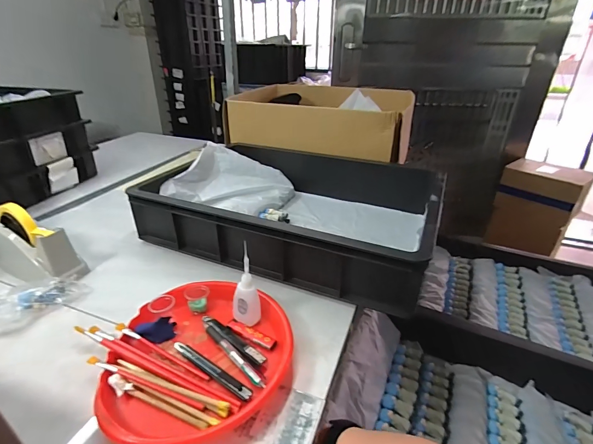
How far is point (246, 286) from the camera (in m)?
0.470
